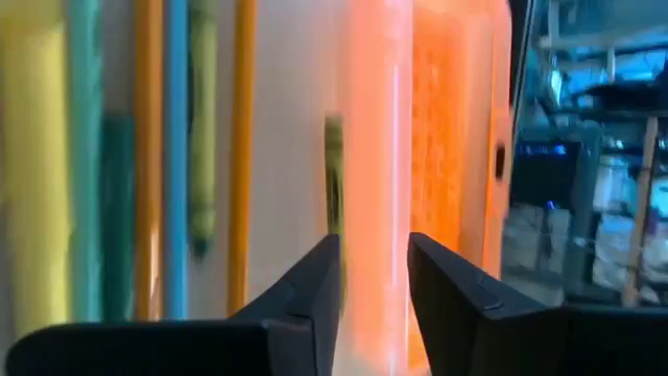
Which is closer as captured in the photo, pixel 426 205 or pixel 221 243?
pixel 221 243

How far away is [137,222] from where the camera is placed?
0.101 meters

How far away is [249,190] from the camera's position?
5.21 inches

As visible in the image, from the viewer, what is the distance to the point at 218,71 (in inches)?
4.77

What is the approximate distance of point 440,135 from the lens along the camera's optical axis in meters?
0.232

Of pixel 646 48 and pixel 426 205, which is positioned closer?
pixel 426 205

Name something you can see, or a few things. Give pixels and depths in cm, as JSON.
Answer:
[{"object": "orange pencil", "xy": [148, 136], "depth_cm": 10.1}, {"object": "orange textured lid", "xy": [458, 136], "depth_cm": 24.9}, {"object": "supply box", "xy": [382, 136], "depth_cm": 14.7}, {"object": "teal pencil", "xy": [86, 136], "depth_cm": 9.0}]

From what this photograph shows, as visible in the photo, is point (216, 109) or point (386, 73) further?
point (386, 73)

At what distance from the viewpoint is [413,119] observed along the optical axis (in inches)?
8.22

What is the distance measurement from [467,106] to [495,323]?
0.726 feet

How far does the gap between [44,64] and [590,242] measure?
3.053 m

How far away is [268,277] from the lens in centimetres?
14.9

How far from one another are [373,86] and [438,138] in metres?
0.100

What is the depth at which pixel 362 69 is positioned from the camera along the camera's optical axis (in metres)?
0.150

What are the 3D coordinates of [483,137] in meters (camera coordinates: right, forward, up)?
(0.107, 0.252, 0.039)

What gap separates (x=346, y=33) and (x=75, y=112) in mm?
112

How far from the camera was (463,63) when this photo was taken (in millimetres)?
240

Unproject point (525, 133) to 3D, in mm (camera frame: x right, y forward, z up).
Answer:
(1472, 2673, 447)
